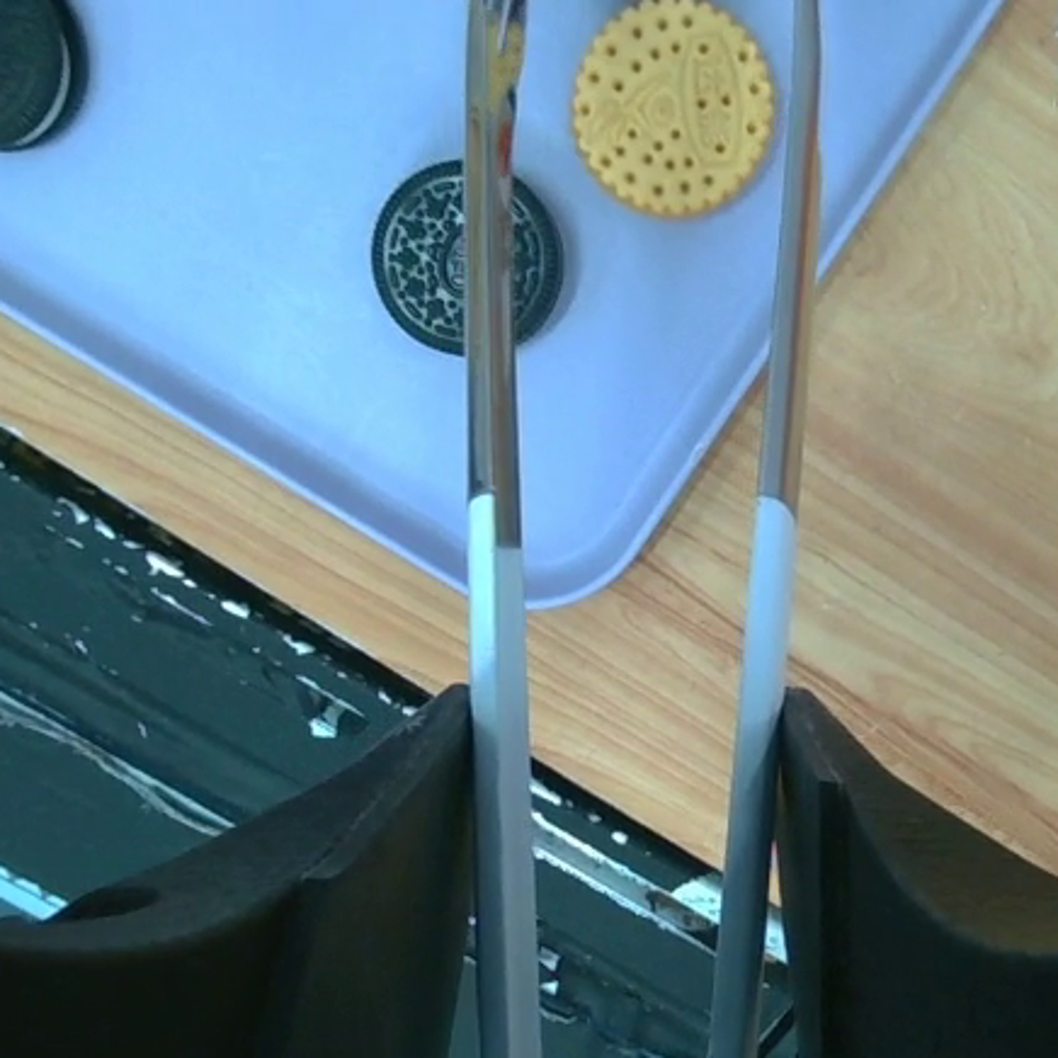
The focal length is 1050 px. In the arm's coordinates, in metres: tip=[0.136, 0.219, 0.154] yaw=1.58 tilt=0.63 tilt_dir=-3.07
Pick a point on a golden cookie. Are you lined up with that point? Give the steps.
Golden cookie: at (675, 71)
Going straight down, the gripper lands at: (673, 526)
Error right in the picture ≈ 0.001 m
Error up in the picture ≈ 0.110 m
Picture right, in the arm's axes = (cos(yaw), sin(yaw)) = (cos(1.58), sin(1.58)) = (-0.009, 1.000)
Picture up, in the arm's axes = (-sin(yaw), cos(yaw)) = (-1.000, -0.009)
Move = error right * picture right + error up * picture up = 0.001 * (-0.009, 1.000) + 0.110 * (-1.000, -0.009) = (-0.110, 0.000) m
Goal = tip + move = (0.136, 0.219) + (-0.110, 0.000) = (0.026, 0.219) m
Distance to move = sqrt((-0.110)^2 + 0.000^2) = 0.110 m
Lined up (within 0.02 m)? 0.110 >= 0.02, so no
